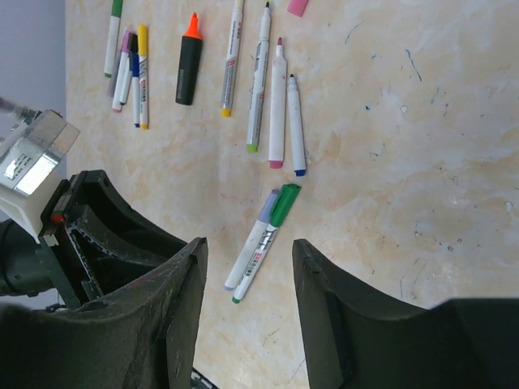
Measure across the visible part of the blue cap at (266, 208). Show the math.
Real span: about 3.2 cm
Opposite edges: (262, 222), (274, 190)
Apparent span = sqrt((274 - 262)^2 + (222 - 190)^2) = 34 px
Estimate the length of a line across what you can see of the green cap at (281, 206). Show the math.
Real span: about 4.2 cm
Opposite edges: (272, 225), (293, 184)
Apparent span = sqrt((293 - 272)^2 + (225 - 184)^2) = 46 px
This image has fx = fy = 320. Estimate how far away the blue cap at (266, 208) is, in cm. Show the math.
Depth = focal length * real span / apparent span = 320 * 3.2 / 34 = 30.1 cm
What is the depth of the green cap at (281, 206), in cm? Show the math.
Depth = focal length * real span / apparent span = 320 * 4.2 / 46 = 29.2 cm
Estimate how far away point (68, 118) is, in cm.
68.6
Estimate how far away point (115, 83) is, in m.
0.50
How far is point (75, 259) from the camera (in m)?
0.22
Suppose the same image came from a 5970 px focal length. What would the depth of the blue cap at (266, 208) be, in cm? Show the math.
Depth = focal length * real span / apparent span = 5970 * 3.2 / 34 = 561.9 cm
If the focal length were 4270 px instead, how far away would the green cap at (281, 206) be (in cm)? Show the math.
Depth = focal length * real span / apparent span = 4270 * 4.2 / 46 = 389.9 cm
